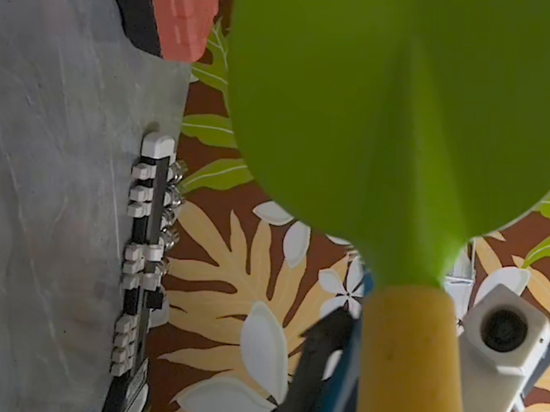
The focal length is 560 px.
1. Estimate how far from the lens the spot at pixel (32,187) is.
380mm.
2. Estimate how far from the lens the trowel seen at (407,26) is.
113mm.
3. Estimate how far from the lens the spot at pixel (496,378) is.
231mm.
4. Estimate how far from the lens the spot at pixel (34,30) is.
351mm.
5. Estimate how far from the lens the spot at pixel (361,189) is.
113mm.
